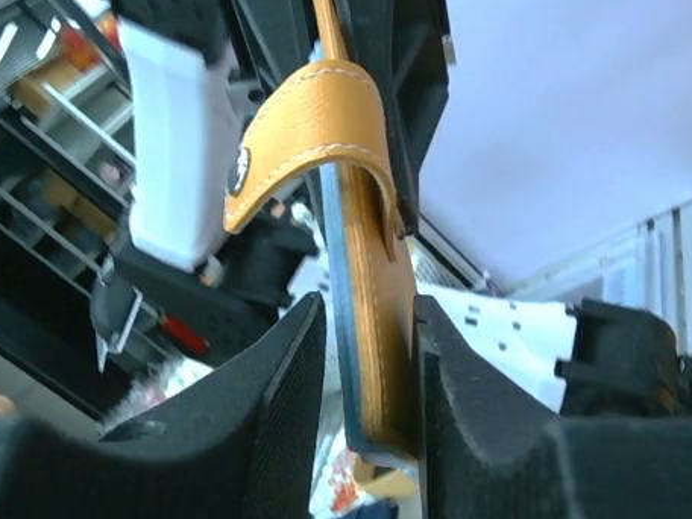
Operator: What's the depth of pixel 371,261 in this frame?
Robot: around 0.14 meters
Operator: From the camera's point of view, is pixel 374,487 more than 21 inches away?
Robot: yes
